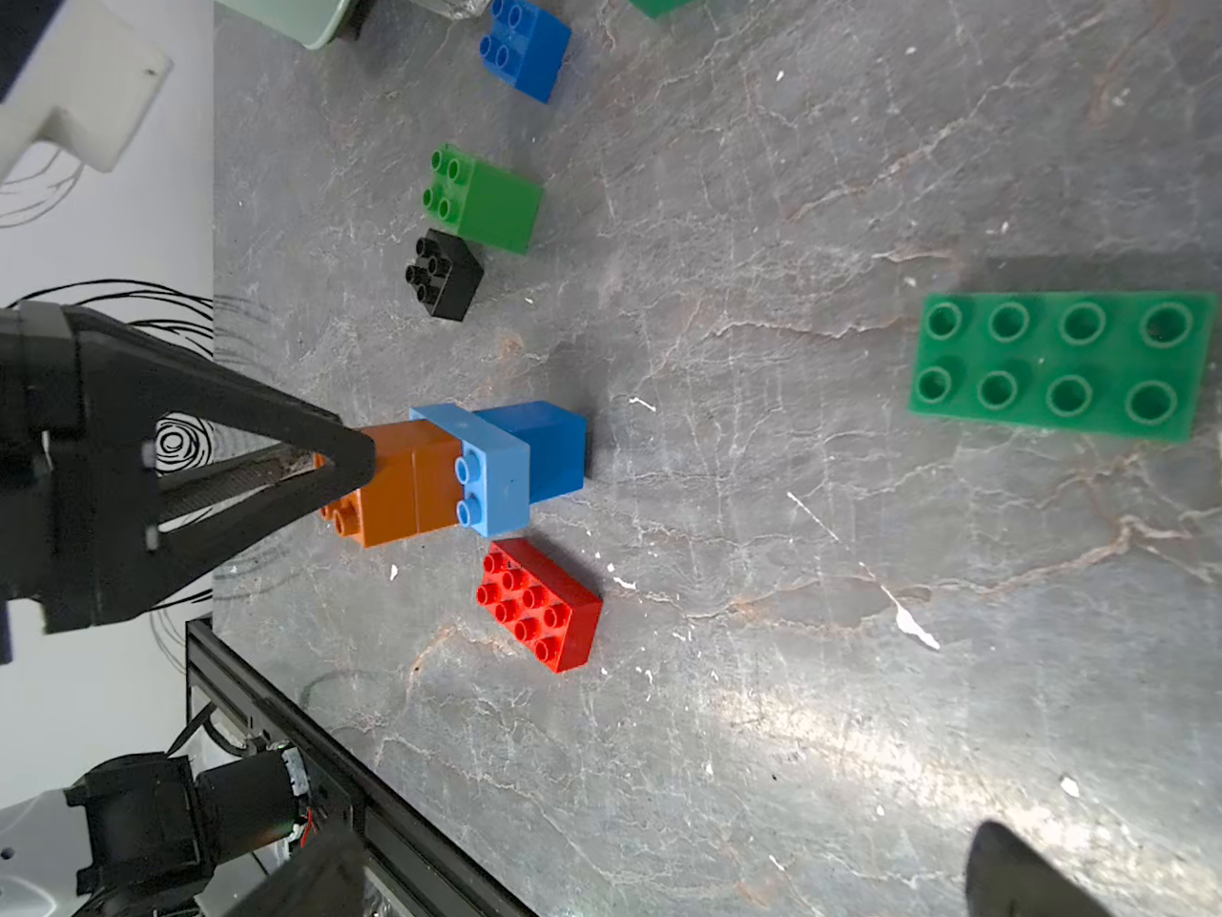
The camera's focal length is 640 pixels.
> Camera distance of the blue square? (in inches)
~11.2 inches
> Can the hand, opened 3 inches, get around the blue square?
yep
